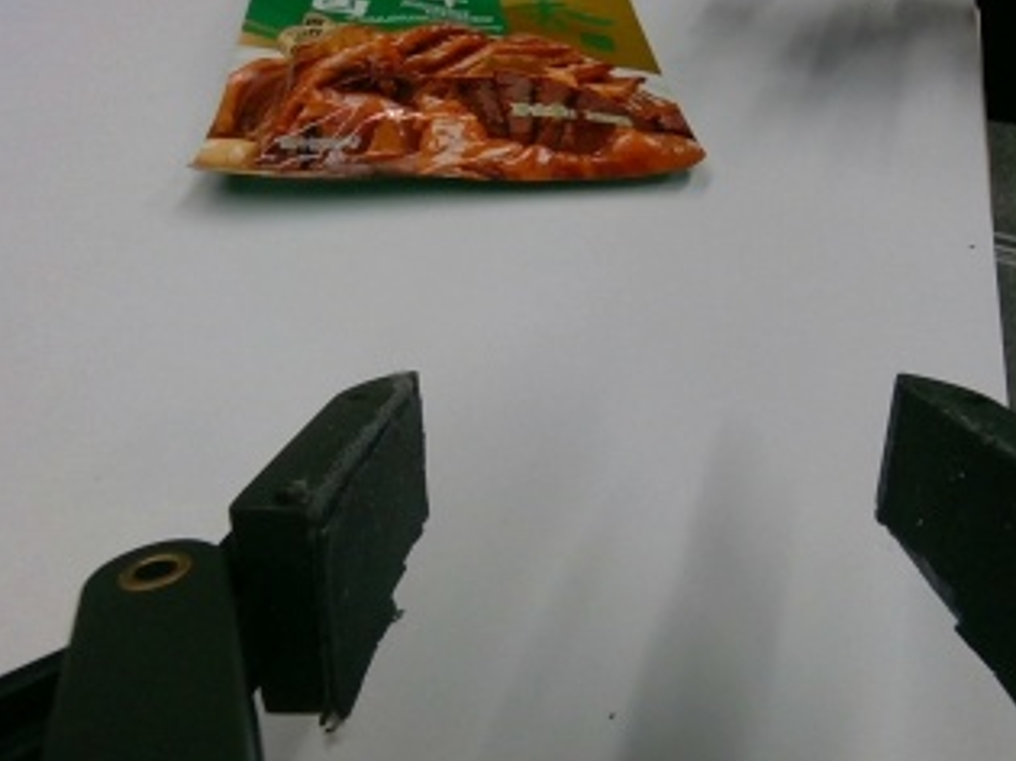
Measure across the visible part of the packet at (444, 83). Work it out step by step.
True size ≈ 15.6 cm
Endpoints: (227, 83), (662, 83)
Apparent size = 662 - 227 = 435 px
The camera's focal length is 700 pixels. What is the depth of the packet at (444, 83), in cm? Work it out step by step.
Distance from the camera = focal length × true size / apparent size = 700 × 15.6 / 435 = 25.1 cm
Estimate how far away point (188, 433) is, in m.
0.16
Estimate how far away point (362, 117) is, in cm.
22.7
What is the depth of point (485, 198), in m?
0.22
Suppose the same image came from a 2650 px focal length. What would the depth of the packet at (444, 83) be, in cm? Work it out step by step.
Distance from the camera = focal length × true size / apparent size = 2650 × 15.6 / 435 = 95.0 cm
